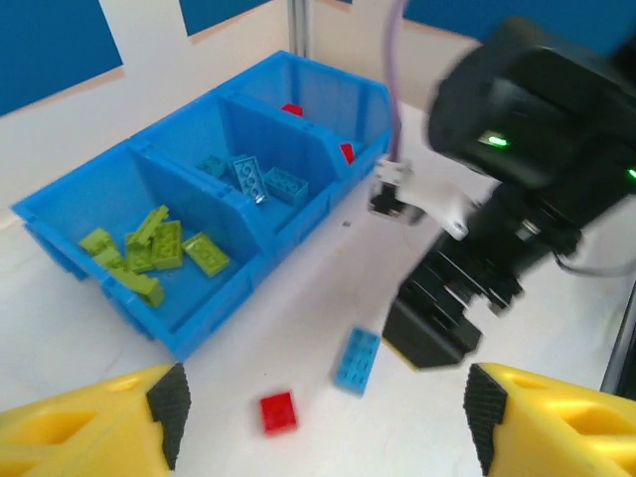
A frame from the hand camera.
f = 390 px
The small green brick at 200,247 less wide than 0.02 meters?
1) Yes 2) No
2)
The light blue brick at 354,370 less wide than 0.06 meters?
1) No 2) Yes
2)
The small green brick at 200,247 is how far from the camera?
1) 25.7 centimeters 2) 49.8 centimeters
2)
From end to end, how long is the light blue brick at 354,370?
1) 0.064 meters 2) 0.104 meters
1)
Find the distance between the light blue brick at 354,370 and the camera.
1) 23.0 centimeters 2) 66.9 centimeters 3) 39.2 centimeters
3)
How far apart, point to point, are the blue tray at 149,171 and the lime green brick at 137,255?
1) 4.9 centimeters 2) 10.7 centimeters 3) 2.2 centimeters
2)
